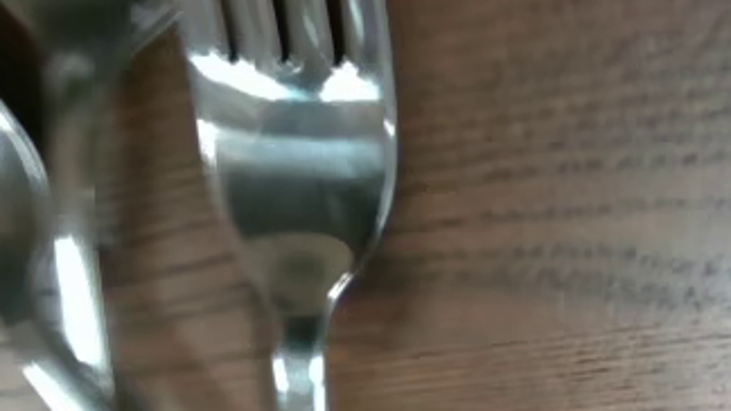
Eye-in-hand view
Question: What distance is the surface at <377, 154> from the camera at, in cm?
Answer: I'd estimate 9.7 cm.

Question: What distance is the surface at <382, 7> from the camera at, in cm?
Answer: I'd estimate 9.1 cm.

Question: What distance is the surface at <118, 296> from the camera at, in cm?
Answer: I'd estimate 12.0 cm.

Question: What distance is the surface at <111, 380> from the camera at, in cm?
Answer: I'd estimate 12.6 cm.

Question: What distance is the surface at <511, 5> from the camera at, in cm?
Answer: I'd estimate 9.2 cm.

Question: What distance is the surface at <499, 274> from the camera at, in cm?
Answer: I'd estimate 10.9 cm.

